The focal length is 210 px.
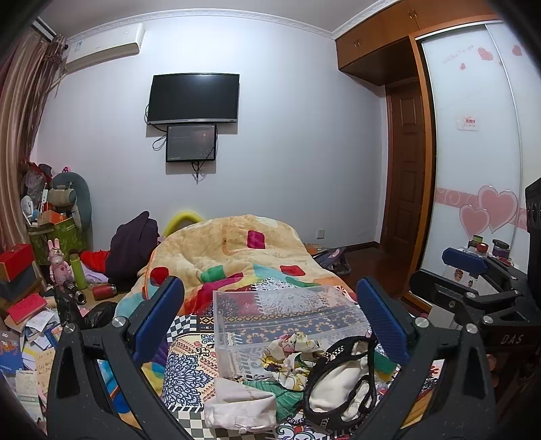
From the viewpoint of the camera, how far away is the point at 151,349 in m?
0.066

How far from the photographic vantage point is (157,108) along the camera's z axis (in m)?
1.277

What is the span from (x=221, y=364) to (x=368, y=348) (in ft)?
0.649

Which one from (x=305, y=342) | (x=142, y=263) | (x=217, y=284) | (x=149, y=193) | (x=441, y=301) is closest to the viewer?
(x=441, y=301)

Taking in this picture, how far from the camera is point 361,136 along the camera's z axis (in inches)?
79.37

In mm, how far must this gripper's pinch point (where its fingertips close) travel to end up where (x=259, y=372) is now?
238

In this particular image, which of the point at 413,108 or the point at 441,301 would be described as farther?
the point at 413,108

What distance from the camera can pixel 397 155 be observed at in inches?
77.49

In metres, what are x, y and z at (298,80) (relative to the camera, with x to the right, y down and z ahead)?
(0.261, -1.315, 1.649)

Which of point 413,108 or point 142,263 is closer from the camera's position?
point 142,263

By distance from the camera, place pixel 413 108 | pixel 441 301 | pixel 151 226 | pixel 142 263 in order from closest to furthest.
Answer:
pixel 441 301, pixel 142 263, pixel 151 226, pixel 413 108

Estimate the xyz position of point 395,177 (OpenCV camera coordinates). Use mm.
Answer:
(1419, -468, 2035)

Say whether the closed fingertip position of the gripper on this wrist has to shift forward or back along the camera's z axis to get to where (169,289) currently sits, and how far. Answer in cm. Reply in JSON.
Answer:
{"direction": "back", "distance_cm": 3.7}

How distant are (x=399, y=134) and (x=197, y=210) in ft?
7.362

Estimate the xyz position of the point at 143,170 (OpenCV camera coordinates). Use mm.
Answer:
(-1027, -387, 1415)

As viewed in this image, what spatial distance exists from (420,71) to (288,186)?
59.87 inches

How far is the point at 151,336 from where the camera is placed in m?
0.068

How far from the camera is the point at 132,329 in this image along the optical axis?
0.200ft

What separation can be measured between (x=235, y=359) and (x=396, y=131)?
2.542m

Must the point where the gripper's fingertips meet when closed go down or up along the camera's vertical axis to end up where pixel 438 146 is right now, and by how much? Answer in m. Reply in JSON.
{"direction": "up", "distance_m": 0.517}

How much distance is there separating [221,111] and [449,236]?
6.147 ft

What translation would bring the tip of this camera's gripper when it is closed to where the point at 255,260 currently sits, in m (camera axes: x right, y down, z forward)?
(-0.061, 0.129, 0.672)

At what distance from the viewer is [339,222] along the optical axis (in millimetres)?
2158

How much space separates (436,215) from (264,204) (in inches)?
55.08

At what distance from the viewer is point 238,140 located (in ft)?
5.325

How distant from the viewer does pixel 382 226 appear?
90.32 inches

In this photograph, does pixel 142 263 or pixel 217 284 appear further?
pixel 142 263
